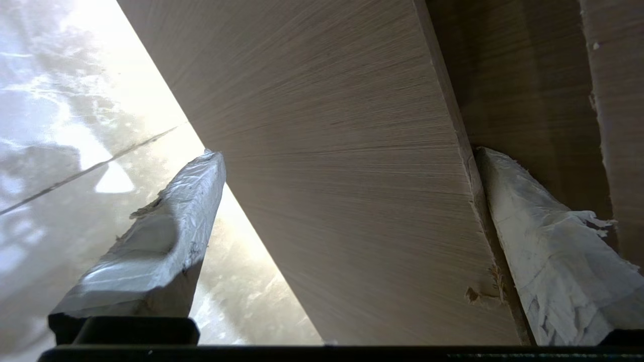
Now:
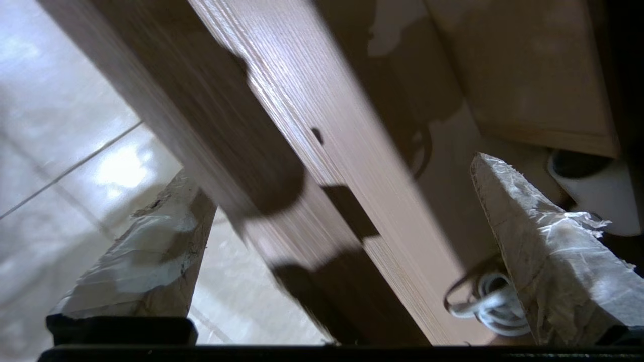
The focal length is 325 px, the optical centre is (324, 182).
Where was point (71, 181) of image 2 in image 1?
out of view
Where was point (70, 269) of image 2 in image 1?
out of view
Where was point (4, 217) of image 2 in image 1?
out of view
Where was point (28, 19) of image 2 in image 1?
out of view
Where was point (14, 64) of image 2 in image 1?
out of view
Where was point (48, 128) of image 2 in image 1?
out of view
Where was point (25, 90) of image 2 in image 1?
out of view
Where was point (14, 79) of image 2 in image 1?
out of view
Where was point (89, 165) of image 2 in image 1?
out of view
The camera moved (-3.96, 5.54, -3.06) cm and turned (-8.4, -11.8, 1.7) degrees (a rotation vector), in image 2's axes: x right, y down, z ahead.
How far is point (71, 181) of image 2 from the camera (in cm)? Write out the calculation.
Match in image 1: out of view, so can't triangulate
Estimated depth ≈ 43.8 cm
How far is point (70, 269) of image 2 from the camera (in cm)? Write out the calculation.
Match in image 1: out of view, so can't triangulate
Estimated depth ≈ 46.0 cm
